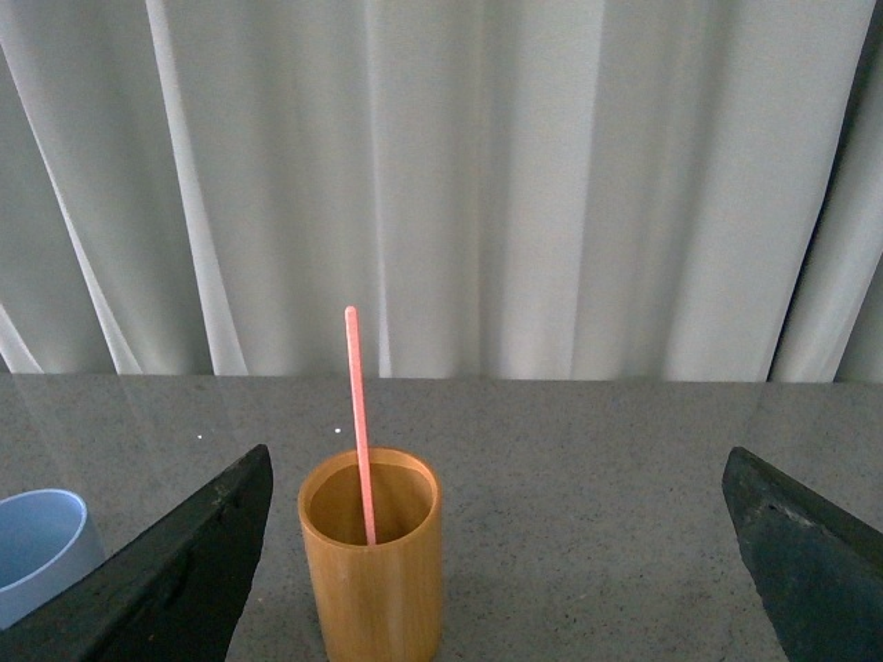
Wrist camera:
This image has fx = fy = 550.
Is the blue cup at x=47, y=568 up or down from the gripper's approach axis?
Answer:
Down
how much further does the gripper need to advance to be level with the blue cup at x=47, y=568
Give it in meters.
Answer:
0.119m
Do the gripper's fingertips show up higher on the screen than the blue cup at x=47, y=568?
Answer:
Yes
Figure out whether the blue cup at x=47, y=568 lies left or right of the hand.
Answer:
Left
